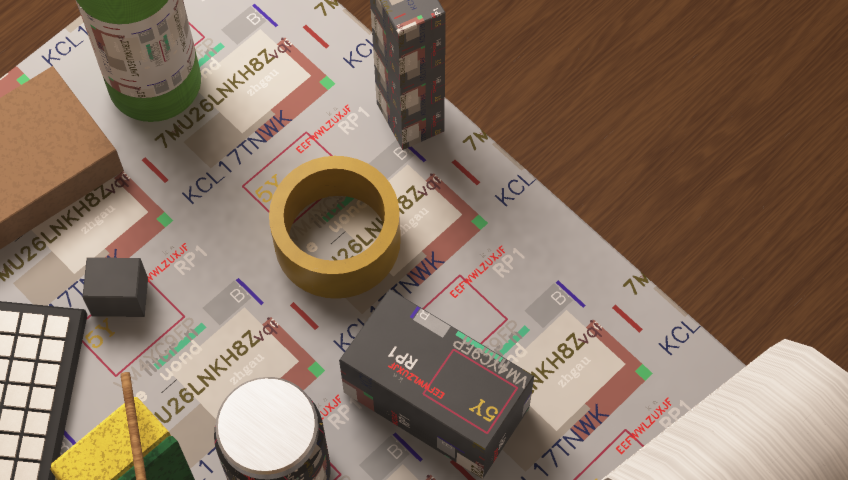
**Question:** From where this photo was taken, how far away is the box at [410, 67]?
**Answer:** Its depth is about 1.27 m.

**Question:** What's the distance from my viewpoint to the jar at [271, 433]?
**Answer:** 1.17 m, roughly.

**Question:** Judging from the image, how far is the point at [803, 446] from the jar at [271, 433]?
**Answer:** Around 0.45 m, point to point.

